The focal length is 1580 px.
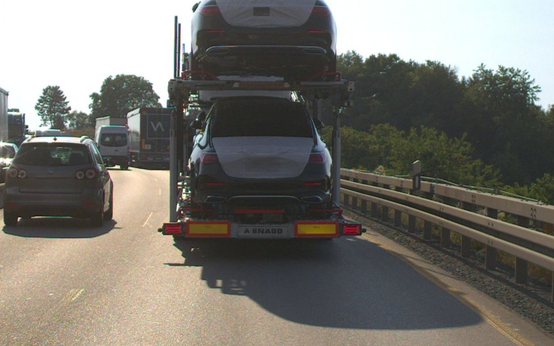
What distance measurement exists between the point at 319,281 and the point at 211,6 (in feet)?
14.3

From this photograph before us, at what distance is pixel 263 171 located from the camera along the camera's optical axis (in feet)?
64.0

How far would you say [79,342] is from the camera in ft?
39.1

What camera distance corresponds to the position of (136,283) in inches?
646

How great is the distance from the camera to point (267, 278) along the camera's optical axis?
17.4 meters

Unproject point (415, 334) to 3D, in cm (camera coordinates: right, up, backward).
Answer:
(109, -127, -1250)

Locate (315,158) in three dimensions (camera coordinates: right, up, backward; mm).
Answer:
(477, 172, -19543)

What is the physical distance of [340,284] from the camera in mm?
16795

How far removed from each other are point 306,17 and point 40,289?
17.8ft

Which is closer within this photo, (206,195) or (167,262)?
(167,262)

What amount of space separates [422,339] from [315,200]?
7382 mm

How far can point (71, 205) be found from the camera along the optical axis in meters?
26.6

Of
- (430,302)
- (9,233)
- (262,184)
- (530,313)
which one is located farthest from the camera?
(9,233)

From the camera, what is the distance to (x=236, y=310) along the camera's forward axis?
14.2m

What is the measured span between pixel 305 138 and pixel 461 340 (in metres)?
8.04

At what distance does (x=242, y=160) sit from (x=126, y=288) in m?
3.75

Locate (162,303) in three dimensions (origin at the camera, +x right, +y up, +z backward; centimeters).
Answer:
(-106, -120, -1467)

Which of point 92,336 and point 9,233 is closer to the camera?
point 92,336

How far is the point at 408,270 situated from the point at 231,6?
153 inches

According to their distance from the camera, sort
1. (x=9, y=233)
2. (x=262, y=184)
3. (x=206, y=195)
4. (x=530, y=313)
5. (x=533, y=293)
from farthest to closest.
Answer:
(x=9, y=233)
(x=206, y=195)
(x=262, y=184)
(x=533, y=293)
(x=530, y=313)

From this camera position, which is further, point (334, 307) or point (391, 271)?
point (391, 271)

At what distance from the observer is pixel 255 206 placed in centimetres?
2130

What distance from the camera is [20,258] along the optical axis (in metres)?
19.7
